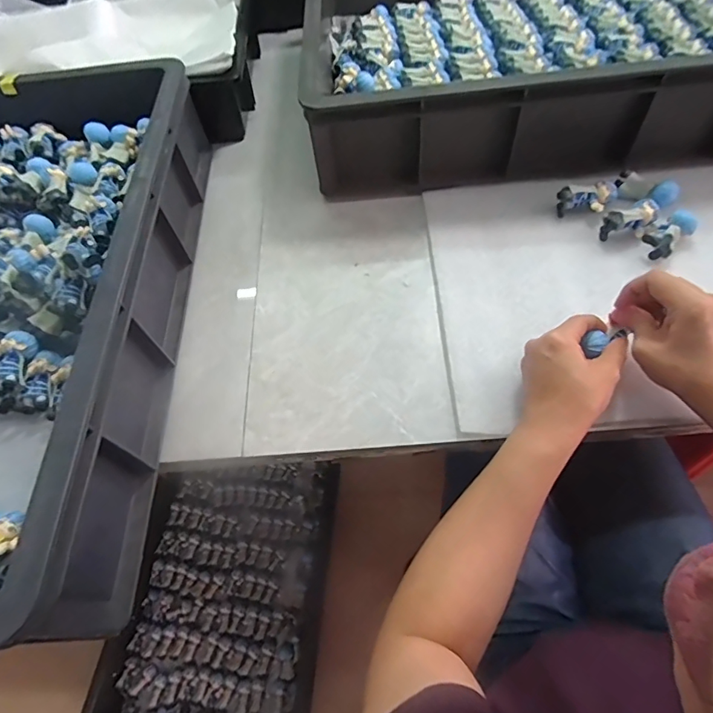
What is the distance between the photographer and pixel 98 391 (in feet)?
1.01

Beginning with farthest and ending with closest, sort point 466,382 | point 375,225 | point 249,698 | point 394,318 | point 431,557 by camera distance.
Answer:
point 249,698
point 375,225
point 394,318
point 466,382
point 431,557

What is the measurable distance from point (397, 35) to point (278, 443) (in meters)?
0.61

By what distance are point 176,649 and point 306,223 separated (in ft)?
3.00

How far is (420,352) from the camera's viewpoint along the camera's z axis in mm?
435

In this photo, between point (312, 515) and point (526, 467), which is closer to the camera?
point (526, 467)

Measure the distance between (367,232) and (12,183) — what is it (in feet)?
1.32

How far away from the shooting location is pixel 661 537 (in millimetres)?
478

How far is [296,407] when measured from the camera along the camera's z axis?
16.28 inches

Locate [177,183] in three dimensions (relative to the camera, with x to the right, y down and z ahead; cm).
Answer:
(-21.4, -20.6, 53.0)

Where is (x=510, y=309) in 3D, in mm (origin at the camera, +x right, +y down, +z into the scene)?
(156, -47, 449)

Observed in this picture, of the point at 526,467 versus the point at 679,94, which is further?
the point at 679,94

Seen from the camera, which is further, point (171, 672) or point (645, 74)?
point (171, 672)

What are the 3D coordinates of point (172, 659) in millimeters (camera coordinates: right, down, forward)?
(-380, 625, 913)

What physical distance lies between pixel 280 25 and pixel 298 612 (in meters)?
1.13

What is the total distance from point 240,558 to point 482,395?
830mm

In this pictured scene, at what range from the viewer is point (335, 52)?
0.67 m

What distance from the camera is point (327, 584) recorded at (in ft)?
3.19

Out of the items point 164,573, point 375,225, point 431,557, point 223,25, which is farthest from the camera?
point 164,573

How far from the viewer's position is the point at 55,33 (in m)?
0.71

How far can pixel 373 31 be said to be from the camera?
65.8 centimetres

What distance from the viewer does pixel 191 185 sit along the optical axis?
0.53 metres

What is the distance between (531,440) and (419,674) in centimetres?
17.3
